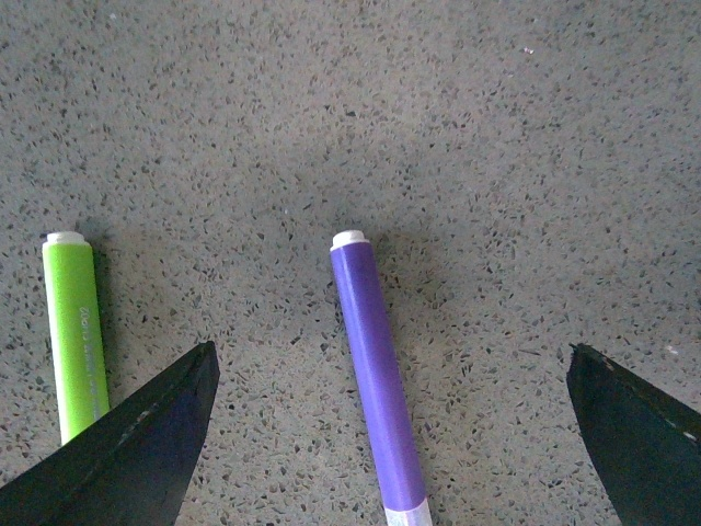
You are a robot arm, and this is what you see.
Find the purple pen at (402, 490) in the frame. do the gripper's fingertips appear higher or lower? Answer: higher
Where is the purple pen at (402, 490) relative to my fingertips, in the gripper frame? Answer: 0.8 centimetres right; 6.6 centimetres down; 1.1 centimetres forward
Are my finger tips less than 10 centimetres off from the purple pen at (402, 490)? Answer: yep
